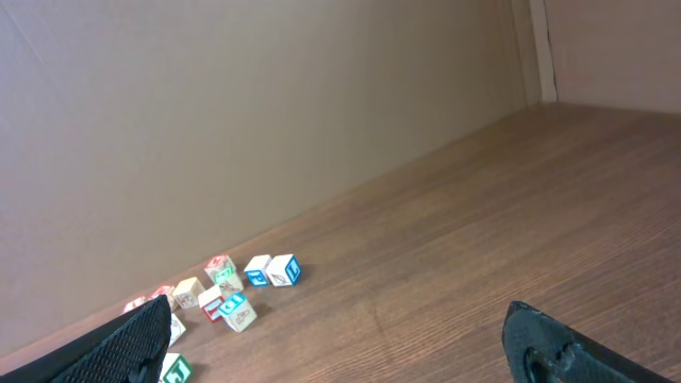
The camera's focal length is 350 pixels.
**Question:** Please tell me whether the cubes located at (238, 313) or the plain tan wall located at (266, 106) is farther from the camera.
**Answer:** the plain tan wall

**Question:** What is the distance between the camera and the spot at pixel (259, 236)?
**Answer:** 63 centimetres

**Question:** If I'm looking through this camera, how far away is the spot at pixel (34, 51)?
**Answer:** 48 centimetres

